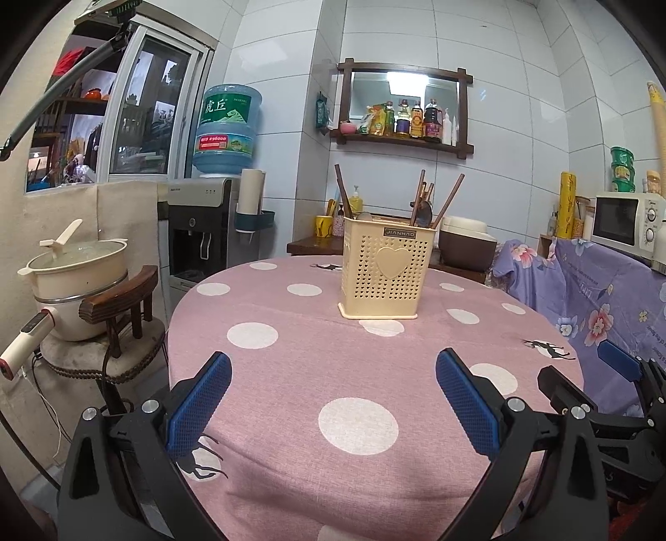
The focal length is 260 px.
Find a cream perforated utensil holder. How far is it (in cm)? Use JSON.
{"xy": [384, 270], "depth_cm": 38.5}
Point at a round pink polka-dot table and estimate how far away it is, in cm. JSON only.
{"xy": [291, 375], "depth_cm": 25.6}
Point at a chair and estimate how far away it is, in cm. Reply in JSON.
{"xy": [120, 308], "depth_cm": 33.7}
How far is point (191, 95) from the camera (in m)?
0.83
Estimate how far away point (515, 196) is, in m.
1.10
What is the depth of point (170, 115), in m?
0.81
